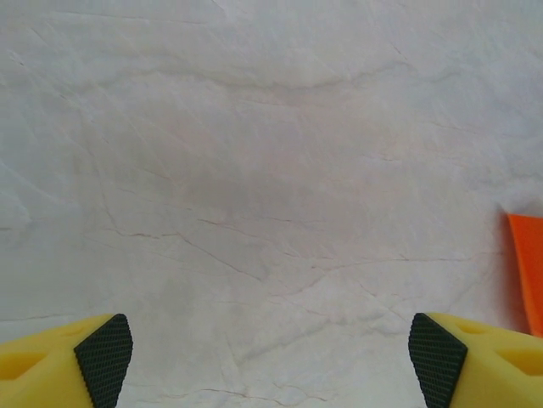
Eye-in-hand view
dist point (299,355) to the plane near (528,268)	198 mm
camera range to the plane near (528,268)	261 mm
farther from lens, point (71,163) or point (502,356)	Point (71,163)
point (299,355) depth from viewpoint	209 mm
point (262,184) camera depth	234 mm
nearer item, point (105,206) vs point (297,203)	Point (105,206)
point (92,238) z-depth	195 mm
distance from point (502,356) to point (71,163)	223 mm
